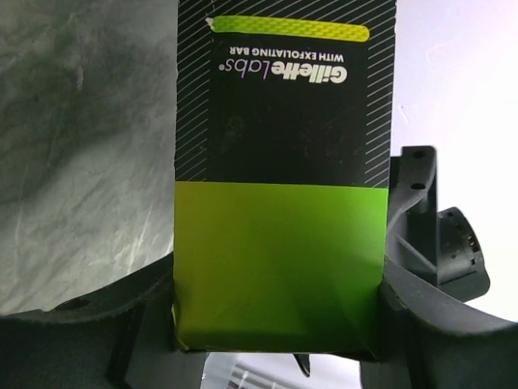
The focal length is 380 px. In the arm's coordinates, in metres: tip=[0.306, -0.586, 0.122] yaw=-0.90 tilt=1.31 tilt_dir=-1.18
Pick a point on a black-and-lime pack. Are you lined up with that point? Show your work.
Black-and-lime pack: at (286, 42)
Going straight down, the gripper lands at: (68, 178)
Error right in the image ≈ 0.025 m
Error up in the image ≈ 0.076 m
Image right, in the arm's axes = (cos(yaw), sin(yaw)) = (cos(-0.90), sin(-0.90)) = (0.622, -0.783)
Image up, in the arm's axes = (-sin(yaw), cos(yaw)) = (0.783, 0.622)
Move = error right × image right + error up × image up = 0.025 × (0.622, -0.783) + 0.076 × (0.783, 0.622) = (0.075, 0.028) m
Goal = tip + move = (0.306, -0.586) + (0.075, 0.028) = (0.381, -0.558) m
Length of the move = √(0.075² + 0.028²) = 0.080 m
Lined up (within 0.02 m)? 0.080 ≥ 0.02, so no
